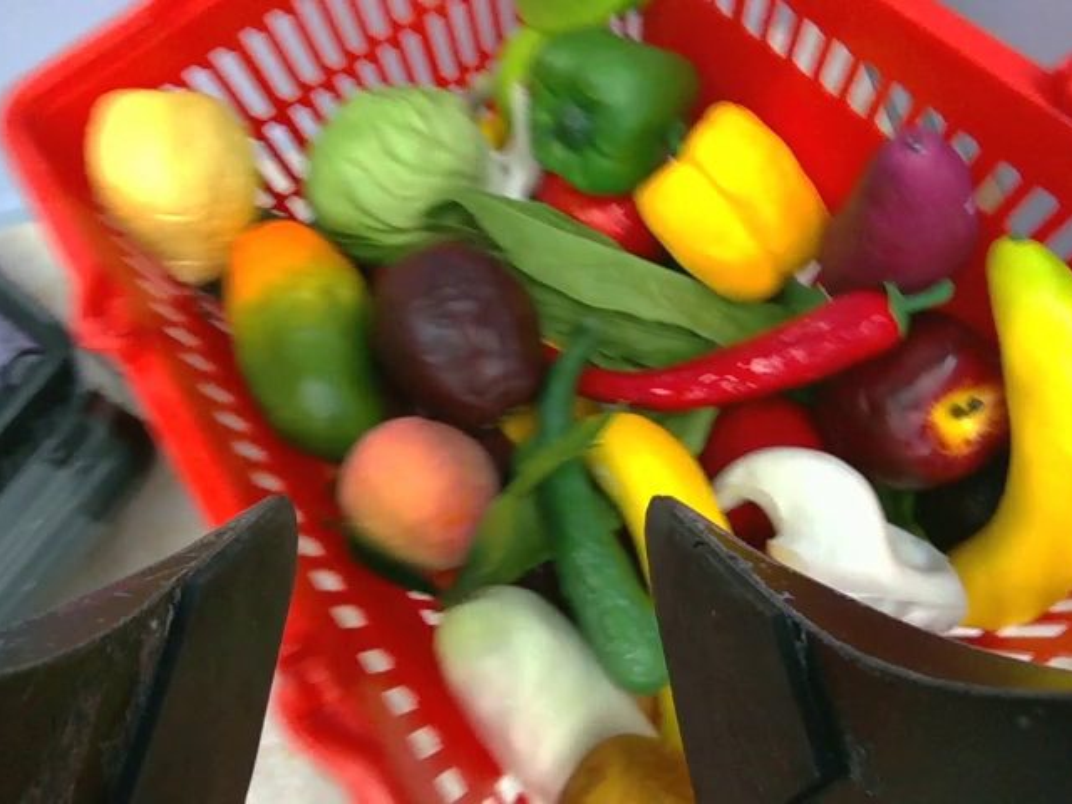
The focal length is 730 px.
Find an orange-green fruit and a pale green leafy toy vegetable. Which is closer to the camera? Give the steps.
Orange-green fruit: at (417, 481), depth ≈ 28.3 cm
Pale green leafy toy vegetable: at (402, 146), depth ≈ 33.5 cm
Depths: 28.3 < 33.5
Closer: orange-green fruit
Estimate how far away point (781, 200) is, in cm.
31.8
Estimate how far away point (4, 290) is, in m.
0.525
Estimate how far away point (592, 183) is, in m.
0.348
